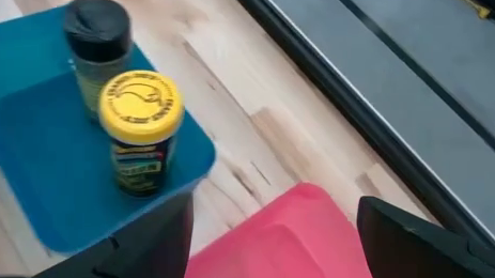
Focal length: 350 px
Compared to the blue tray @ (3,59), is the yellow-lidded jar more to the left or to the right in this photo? right
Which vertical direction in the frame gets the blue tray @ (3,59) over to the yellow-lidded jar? down
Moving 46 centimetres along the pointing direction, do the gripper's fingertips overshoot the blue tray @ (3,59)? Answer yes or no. yes
